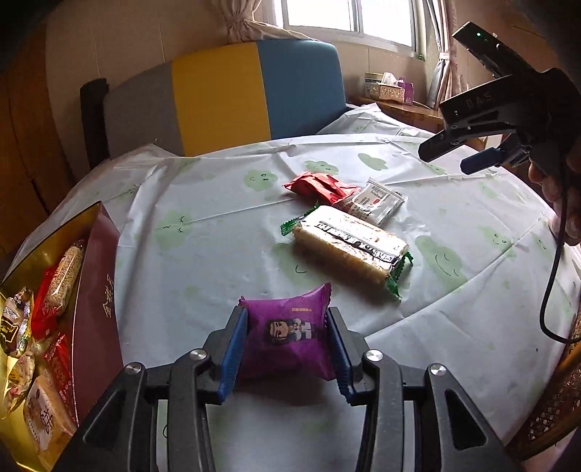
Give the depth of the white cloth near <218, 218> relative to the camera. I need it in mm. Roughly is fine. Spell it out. two hundred twenty-three millimetres
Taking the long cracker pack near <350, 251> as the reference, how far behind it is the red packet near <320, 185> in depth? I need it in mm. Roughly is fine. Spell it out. seventy-six millimetres
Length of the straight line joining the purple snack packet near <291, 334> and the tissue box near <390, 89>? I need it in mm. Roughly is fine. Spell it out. one thousand three hundred three millimetres
